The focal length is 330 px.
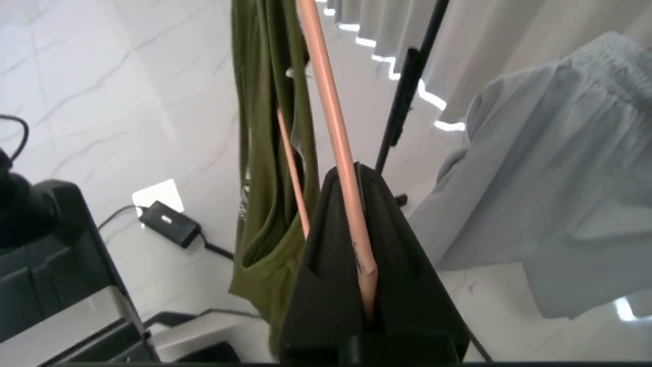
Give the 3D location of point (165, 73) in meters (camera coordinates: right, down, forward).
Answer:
(-0.784, -0.537, 1.637)

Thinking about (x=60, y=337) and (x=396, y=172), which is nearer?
(x=60, y=337)

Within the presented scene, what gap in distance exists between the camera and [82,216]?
18.98 inches

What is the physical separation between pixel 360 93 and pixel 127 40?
1280 millimetres

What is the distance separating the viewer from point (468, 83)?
4.426 feet

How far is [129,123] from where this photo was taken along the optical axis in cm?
144.4

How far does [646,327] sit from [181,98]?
2050 millimetres

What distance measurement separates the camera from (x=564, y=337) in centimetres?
107.3

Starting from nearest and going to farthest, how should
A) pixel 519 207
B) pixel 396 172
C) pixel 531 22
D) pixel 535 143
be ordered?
pixel 535 143
pixel 519 207
pixel 531 22
pixel 396 172

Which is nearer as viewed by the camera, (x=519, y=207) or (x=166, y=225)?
(x=519, y=207)

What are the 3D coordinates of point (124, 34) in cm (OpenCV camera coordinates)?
(-107.9, -80.3, 177.8)

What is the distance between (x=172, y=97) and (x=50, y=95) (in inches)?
21.44

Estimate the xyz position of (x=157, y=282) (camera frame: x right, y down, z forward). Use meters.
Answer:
(-0.552, 0.342, 1.092)

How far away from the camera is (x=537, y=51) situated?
1094 millimetres

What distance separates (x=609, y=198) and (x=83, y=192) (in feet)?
5.049

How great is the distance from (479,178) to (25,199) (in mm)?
606

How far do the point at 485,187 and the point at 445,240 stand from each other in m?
0.152

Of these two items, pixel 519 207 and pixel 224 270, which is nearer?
pixel 519 207

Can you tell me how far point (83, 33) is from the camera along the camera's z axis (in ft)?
5.737

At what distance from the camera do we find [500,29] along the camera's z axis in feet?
3.778

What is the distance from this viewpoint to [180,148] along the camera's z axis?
1.400m

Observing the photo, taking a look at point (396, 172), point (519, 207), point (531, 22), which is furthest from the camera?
point (396, 172)

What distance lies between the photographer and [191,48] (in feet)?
5.796
